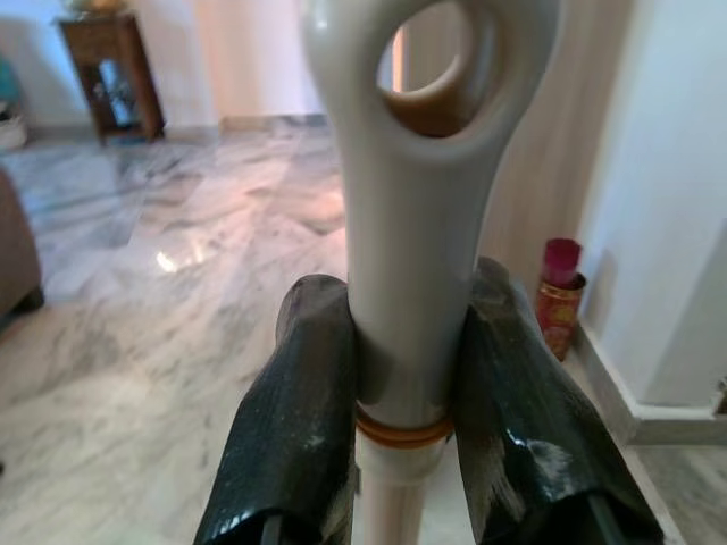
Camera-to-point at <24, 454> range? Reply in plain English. Seen from the camera, the point at <24, 454> lies at a depth of 40.3 inches.
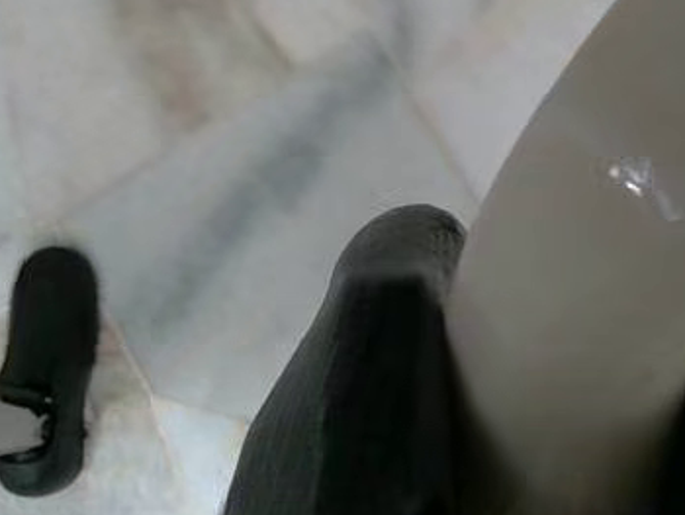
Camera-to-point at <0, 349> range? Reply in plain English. Seen from the camera, the point at <0, 349> lies at a depth of 26.8 inches.
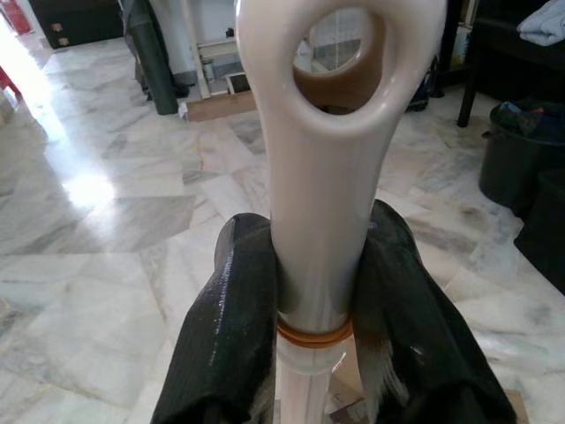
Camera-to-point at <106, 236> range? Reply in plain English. Seen from the camera, the point at <106, 236> lies at a depth of 50.5 inches.
